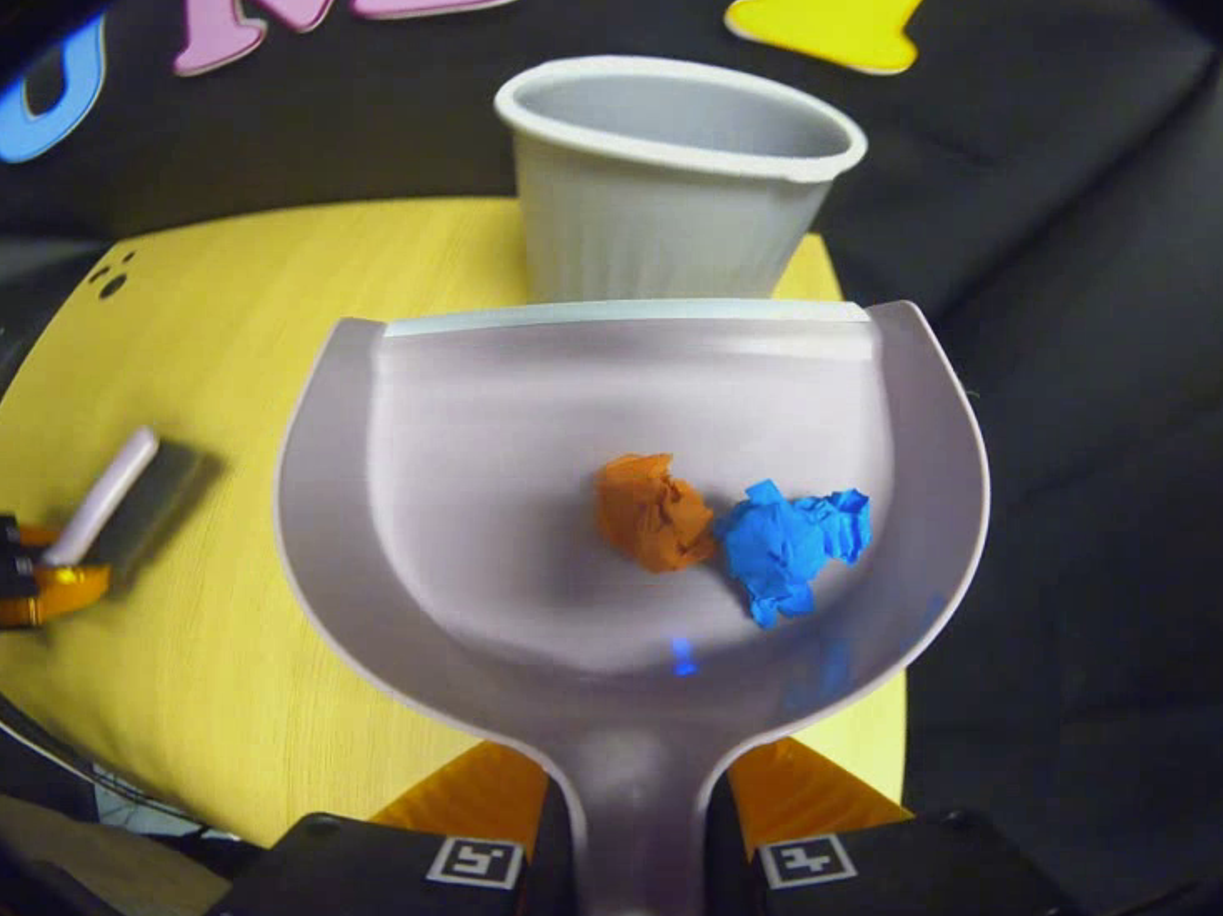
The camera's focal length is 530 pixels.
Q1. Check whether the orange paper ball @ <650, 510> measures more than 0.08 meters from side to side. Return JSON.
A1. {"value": false}

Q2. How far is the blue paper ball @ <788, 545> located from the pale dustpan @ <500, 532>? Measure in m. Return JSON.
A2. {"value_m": 0.086}

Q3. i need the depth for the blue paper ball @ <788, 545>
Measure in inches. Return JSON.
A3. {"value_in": 5.7}

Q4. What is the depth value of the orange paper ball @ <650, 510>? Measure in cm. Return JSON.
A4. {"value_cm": 15.7}

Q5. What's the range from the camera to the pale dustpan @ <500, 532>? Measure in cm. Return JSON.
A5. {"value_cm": 16.0}

